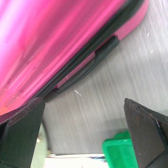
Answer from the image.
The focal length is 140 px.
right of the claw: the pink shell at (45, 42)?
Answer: No
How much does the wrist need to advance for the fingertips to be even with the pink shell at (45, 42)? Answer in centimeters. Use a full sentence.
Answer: In the gripper's forward direction, the gap from the tips to the pink shell at (45, 42) measures 4.1 centimeters.
